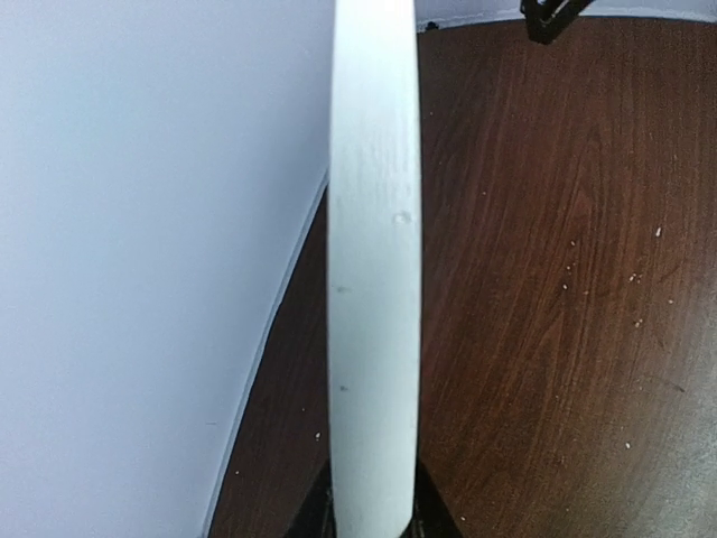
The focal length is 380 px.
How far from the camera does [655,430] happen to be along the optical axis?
27.2 cm

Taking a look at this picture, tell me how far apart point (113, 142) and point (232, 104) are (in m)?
0.194

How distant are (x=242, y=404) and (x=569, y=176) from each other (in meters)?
0.625

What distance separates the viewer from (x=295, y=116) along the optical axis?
60.2 centimetres

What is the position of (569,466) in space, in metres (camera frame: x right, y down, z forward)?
(0.204, 0.188, 0.313)

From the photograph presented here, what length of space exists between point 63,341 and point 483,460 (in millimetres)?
562

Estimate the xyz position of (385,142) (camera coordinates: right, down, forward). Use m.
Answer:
(0.003, -0.027, 0.069)

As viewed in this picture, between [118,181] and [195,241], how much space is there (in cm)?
15.2

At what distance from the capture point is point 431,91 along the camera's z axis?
0.568 meters

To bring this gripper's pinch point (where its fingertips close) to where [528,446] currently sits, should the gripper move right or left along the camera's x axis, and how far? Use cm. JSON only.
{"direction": "right", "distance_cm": 16.7}

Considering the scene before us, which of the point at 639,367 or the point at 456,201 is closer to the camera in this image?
the point at 639,367

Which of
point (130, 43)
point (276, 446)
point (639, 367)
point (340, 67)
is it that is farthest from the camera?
point (276, 446)

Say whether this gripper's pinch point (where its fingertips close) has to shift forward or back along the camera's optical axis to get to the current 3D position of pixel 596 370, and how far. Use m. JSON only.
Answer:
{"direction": "forward", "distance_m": 0.234}

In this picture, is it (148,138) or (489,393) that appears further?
(148,138)

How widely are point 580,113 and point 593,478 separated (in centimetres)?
43.1

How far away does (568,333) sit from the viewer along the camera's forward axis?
35.5 centimetres

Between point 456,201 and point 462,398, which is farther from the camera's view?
point 456,201

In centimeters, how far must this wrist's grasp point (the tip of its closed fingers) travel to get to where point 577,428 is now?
32.5

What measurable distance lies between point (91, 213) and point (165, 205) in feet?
0.364

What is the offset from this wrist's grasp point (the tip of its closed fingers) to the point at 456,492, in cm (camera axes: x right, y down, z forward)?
(9.9, 18.6, 27.9)

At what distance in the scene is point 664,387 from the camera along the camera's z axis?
0.279 metres

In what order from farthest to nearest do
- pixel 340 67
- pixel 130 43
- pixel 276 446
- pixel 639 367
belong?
pixel 276 446, pixel 130 43, pixel 639 367, pixel 340 67

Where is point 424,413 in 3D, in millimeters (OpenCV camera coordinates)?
(67, 158, 427)

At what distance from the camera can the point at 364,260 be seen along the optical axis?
7.2cm

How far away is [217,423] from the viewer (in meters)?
0.611

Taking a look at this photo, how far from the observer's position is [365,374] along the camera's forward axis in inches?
2.84

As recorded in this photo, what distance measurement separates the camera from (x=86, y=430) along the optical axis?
43.7 cm
